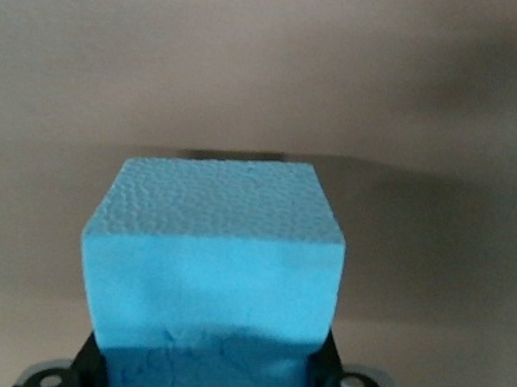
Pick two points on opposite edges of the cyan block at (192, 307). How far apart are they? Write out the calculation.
Real size ~ 5.6 cm
Edge pixels: (90, 306), (333, 310)
Apparent size = sqrt((333 - 90)**2 + (310 - 306)**2) = 243 px
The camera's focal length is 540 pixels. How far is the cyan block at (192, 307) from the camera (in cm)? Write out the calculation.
Depth = focal length * real size / apparent size = 540 * 5.6 / 243 = 12.4 cm
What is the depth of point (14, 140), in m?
0.19
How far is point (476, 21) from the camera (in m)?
0.17
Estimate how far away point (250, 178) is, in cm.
15.1
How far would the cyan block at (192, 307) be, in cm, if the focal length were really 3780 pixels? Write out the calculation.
Depth = focal length * real size / apparent size = 3780 * 5.6 / 243 = 87.1 cm
